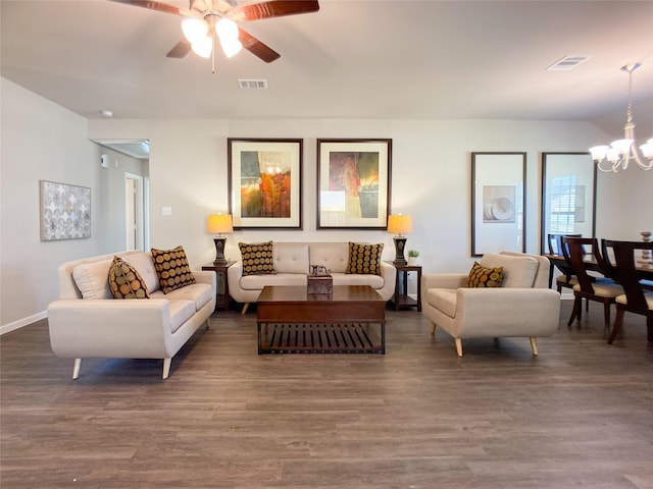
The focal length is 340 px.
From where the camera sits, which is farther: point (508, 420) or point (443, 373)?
point (443, 373)

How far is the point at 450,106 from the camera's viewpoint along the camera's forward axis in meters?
4.44

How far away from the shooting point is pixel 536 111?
4660 mm

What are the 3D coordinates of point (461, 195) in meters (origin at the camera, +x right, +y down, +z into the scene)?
(2.05, -0.75, 5.17)

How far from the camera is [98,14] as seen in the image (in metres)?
2.46

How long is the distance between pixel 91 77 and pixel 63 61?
0.36 meters

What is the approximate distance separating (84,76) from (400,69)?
10.6 ft

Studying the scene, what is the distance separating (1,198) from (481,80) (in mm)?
5181

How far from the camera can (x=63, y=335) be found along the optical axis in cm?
239

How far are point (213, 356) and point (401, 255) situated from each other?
9.35 ft

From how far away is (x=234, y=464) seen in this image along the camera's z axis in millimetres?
1615

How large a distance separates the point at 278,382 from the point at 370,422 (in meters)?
0.78

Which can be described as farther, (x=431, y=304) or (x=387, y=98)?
(x=387, y=98)

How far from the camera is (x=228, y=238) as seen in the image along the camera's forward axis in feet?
16.7

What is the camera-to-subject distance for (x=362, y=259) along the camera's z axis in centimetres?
461

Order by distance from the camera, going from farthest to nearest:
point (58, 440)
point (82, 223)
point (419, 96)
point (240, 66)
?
1. point (82, 223)
2. point (419, 96)
3. point (240, 66)
4. point (58, 440)

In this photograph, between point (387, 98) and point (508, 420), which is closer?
point (508, 420)

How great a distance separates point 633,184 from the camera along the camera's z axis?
5.01m

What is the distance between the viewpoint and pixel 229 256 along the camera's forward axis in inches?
202

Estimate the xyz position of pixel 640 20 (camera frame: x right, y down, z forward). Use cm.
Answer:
(232, -165, 252)

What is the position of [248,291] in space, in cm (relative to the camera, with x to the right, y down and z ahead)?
(-98, 60, 430)

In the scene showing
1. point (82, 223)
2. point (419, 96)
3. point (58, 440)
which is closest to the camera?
point (58, 440)

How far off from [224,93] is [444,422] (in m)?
3.89
